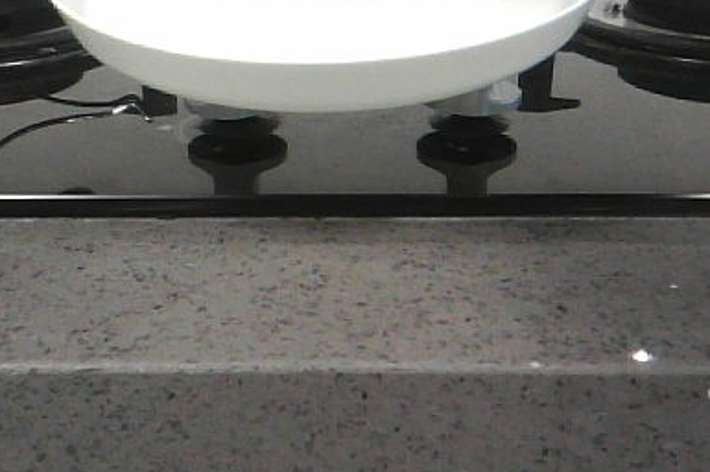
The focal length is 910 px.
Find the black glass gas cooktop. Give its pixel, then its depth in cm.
(616, 157), 48.6 cm
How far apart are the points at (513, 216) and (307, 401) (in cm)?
11.0
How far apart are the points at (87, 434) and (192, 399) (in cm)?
3.1
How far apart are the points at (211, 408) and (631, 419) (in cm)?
10.9
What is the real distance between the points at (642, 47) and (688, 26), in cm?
3.4
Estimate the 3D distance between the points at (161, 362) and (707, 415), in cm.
14.1
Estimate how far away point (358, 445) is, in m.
0.24
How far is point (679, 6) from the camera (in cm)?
47.8
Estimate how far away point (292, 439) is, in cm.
23.9
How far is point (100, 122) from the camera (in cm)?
84.6
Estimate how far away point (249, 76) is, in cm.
23.1
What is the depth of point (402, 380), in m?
0.23
